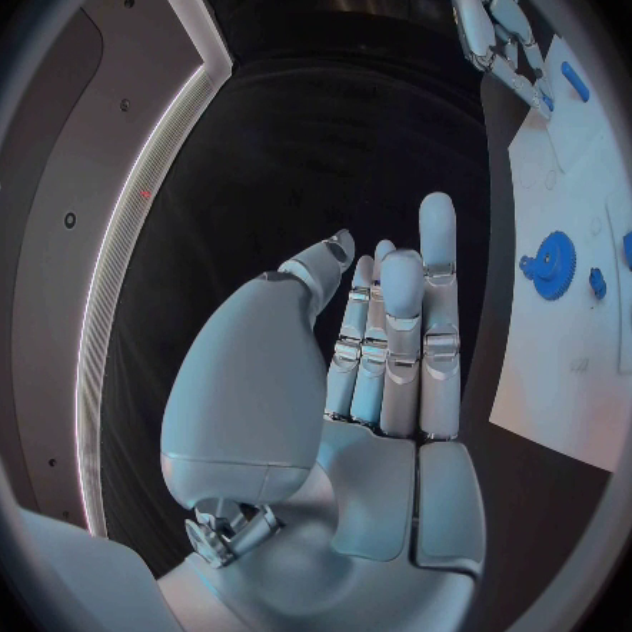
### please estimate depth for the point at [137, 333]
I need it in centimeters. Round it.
75

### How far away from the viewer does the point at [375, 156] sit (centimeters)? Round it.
56

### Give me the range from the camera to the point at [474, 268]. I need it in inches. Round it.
18

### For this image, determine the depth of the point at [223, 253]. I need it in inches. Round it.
26

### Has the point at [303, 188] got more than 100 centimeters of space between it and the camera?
no

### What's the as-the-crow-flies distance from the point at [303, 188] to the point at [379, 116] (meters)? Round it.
0.39

